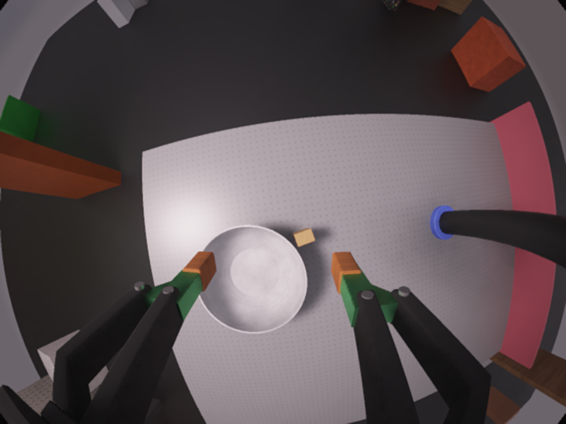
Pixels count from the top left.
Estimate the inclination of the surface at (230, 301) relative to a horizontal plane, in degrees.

46 deg.

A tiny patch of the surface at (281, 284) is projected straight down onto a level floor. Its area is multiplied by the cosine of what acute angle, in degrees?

34 deg.

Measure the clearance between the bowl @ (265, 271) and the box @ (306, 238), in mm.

6 mm.

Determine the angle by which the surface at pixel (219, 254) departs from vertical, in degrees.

43 deg.

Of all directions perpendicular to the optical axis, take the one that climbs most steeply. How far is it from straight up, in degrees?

87 deg.

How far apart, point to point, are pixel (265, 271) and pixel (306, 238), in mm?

135 mm.

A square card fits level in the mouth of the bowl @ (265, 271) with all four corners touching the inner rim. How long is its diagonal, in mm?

211 mm.

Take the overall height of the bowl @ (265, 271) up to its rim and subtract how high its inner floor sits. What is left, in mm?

82 mm.

